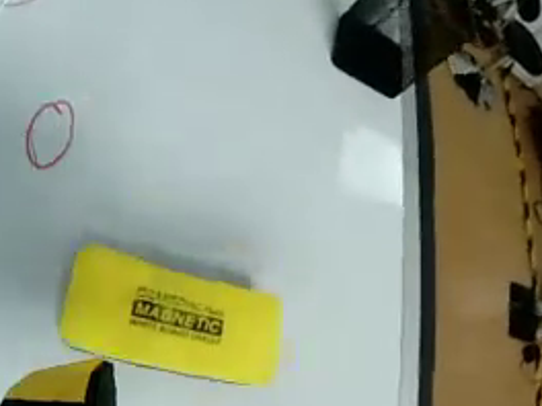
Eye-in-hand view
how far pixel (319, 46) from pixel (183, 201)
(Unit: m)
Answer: 0.187 meters
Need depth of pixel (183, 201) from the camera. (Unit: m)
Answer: 0.249 meters
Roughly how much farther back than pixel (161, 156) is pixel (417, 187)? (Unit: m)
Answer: 0.093 meters
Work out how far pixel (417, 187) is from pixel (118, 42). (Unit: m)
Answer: 0.259 meters
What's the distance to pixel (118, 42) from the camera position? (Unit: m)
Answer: 0.263 meters
